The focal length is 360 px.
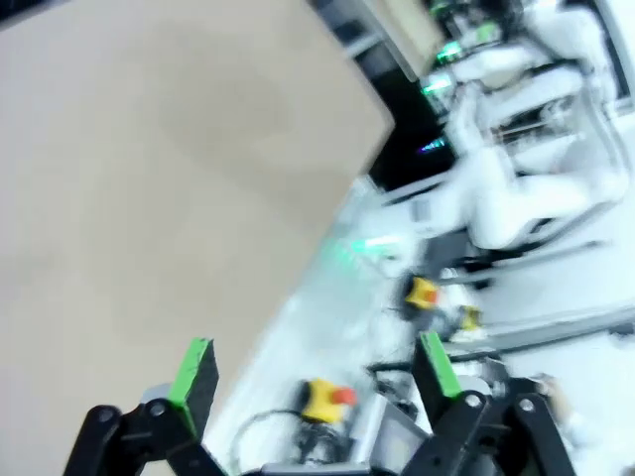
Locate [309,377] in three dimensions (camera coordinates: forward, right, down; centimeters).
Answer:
(73.1, -1.6, 28.5)

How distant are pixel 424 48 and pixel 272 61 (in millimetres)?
1586

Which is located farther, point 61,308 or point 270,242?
point 270,242

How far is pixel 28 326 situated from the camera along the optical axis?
0.895 ft

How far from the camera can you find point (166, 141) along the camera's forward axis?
448 millimetres

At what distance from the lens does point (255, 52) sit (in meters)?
0.62

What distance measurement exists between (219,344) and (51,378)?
0.22m

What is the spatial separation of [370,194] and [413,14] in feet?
5.37

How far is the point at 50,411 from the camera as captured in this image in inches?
10.40

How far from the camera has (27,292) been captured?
0.28 metres

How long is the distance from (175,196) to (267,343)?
1.154ft

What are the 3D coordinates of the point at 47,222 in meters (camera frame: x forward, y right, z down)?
(0.312, -0.291, -0.023)

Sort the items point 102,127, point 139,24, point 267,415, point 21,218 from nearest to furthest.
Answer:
1. point 21,218
2. point 102,127
3. point 139,24
4. point 267,415

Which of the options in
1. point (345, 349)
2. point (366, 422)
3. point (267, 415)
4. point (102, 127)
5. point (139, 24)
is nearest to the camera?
point (102, 127)

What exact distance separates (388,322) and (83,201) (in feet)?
2.76

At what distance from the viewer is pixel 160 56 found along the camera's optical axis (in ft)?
1.52

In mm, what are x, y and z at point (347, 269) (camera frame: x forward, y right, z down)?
(907, 79, 65)

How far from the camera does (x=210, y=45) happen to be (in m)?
0.54

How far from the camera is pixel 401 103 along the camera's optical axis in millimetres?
1759

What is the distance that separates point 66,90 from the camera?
0.35 meters

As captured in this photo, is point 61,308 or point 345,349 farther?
point 345,349

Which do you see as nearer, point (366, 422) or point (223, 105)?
point (223, 105)

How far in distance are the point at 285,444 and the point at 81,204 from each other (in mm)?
569
